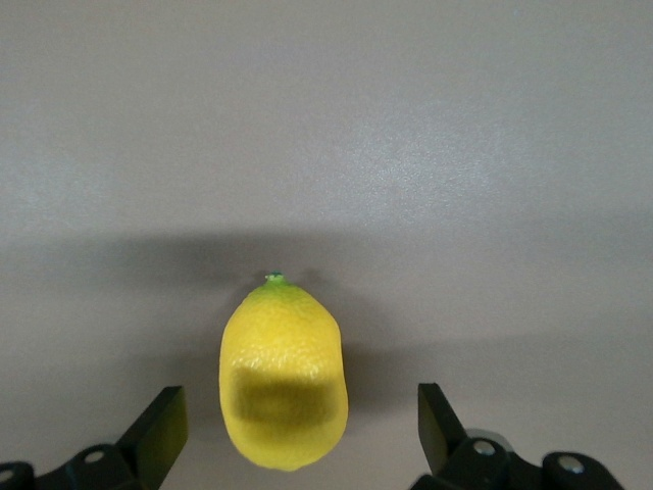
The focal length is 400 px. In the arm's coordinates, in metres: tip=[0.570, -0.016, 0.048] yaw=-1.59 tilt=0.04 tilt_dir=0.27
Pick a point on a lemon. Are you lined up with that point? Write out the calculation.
Lemon: at (282, 373)
Where the gripper would land: (303, 388)
Gap right in the image: about -0.008 m
Gap up in the image: about 0.007 m
Image right, in the arm's axes = (cos(yaw), sin(yaw)) = (cos(-1.59), sin(-1.59)) = (-0.019, -1.000)
Image up, in the arm's axes = (-sin(yaw), cos(yaw)) = (1.000, -0.019)
Move = gap right * image right + gap up * image up = -0.008 * (-0.019, -1.000) + 0.007 * (1.000, -0.019) = (0.007, 0.008) m
New position = tip + move = (0.570, -0.016) + (0.007, 0.008) = (0.577, -0.008) m
Length of the move = sqrt(0.007^2 + 0.008^2) = 0.011 m
Lined up (within 0.02 m)? 0.011 < 0.02, so yes
